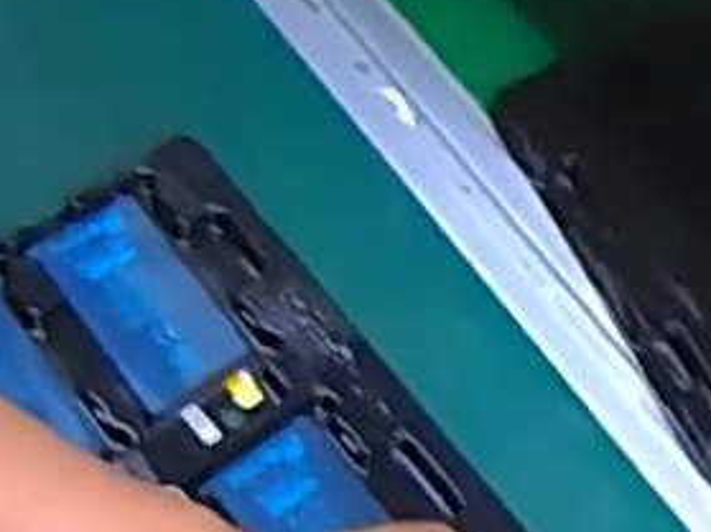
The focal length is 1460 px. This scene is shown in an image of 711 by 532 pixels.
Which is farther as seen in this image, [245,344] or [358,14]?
[358,14]

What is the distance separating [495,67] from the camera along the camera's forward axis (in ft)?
1.871

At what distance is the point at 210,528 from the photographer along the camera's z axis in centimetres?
41.0

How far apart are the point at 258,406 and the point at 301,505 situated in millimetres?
38

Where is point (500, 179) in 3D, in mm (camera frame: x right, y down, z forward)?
(53, -32, 544)

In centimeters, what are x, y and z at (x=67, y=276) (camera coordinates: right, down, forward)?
(-10.0, 0.3, 50.4)

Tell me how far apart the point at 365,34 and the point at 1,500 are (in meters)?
0.254

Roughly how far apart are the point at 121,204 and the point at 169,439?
3.53 inches

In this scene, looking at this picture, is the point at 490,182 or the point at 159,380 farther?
the point at 490,182

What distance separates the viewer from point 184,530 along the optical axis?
406mm

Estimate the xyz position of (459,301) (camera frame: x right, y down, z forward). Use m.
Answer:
(0.037, 0.013, 0.526)

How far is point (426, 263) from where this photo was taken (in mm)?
534

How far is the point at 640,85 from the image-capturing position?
0.544 m

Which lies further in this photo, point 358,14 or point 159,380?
point 358,14

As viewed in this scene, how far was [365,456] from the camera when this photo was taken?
48.3 centimetres

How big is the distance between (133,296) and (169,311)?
0.046ft

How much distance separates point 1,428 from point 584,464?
0.651 feet

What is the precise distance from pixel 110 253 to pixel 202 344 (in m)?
0.048

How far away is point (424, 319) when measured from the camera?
0.523m

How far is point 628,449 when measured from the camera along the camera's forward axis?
50.0cm

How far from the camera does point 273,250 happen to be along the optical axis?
51.7 centimetres
